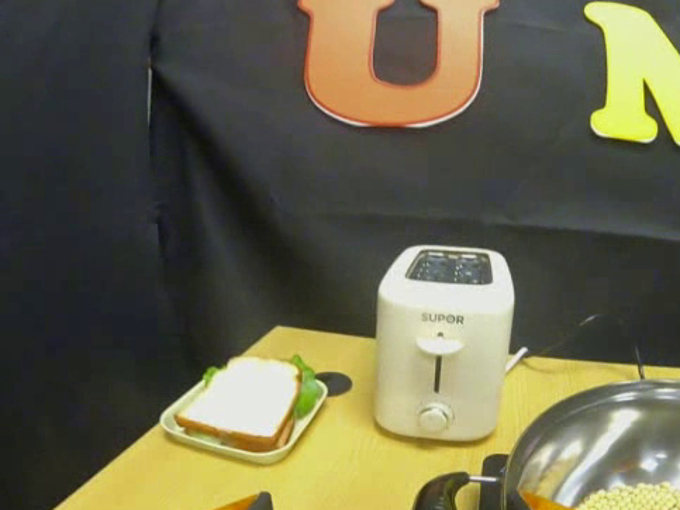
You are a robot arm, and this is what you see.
In camera coordinates, the sandwich at (247,405) has a depth of 392 mm.
Of the white toaster at (444,343) and pixel (90,352), the one sitting further away is pixel (90,352).
The Euclidean distance from the white toaster at (444,343) to the sandwich at (247,405) measures 194 mm.
Looking through the camera, pixel (410,266) is about 452 mm away.
Looking through the camera, pixel (244,134) is about 696 mm away.
The camera sees pixel (14,289) at a depth of 523 mm.
Of the two, pixel (387,252) and pixel (497,423), the farther is pixel (387,252).
From where the picture was taken, pixel (359,337) is about 646 mm away.
